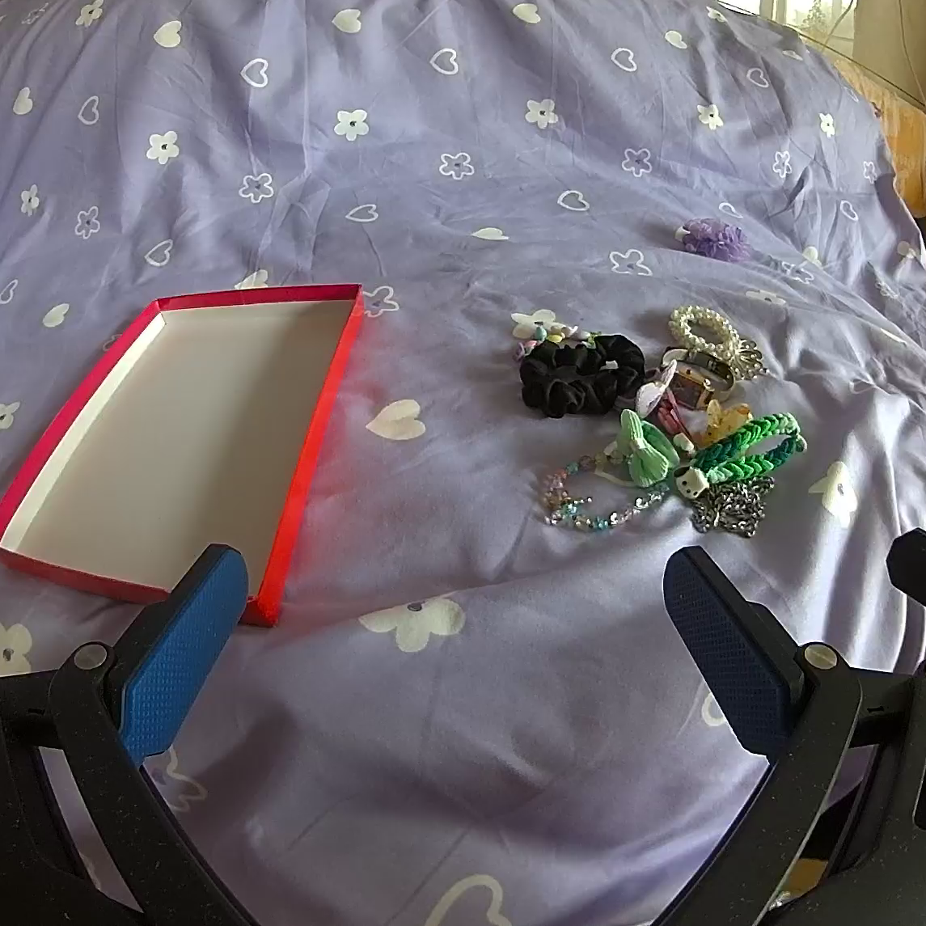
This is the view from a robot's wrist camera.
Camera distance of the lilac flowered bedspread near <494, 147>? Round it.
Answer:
57 cm.
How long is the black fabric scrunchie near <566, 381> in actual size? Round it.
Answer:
8 cm.
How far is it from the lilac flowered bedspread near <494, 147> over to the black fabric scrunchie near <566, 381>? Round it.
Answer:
41 cm.
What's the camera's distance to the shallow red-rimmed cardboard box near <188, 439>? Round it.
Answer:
30 cm.
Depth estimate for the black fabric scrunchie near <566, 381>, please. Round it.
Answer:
31 cm.
